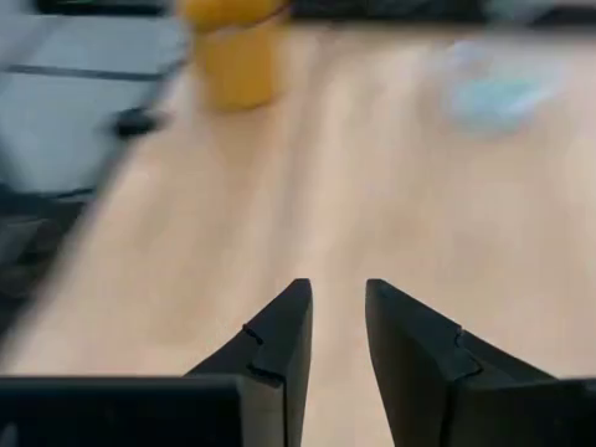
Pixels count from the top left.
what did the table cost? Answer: Can't tell from a photo.
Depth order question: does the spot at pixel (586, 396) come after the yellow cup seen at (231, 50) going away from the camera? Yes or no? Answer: no
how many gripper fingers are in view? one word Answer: Two
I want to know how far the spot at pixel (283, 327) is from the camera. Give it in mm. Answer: 75
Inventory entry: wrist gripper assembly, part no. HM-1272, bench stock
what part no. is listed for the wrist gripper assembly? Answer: The listed part number is HM-1272.
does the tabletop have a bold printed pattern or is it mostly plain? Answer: It looks mostly plain, with just some soft, blurry streaks.
